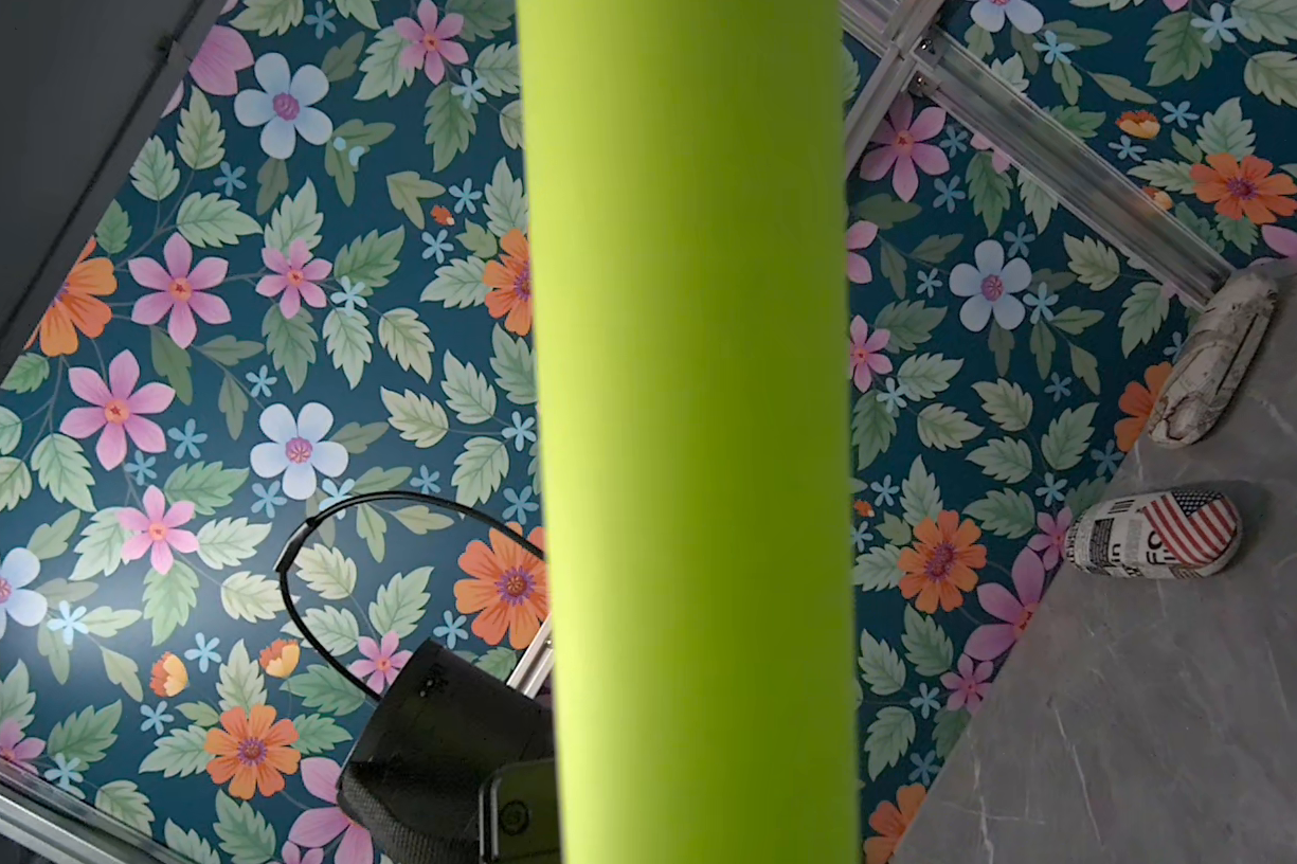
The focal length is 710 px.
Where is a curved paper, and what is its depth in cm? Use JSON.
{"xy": [690, 398], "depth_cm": 5.1}
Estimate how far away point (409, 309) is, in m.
0.698
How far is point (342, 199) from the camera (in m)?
0.684
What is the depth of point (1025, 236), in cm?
75.7
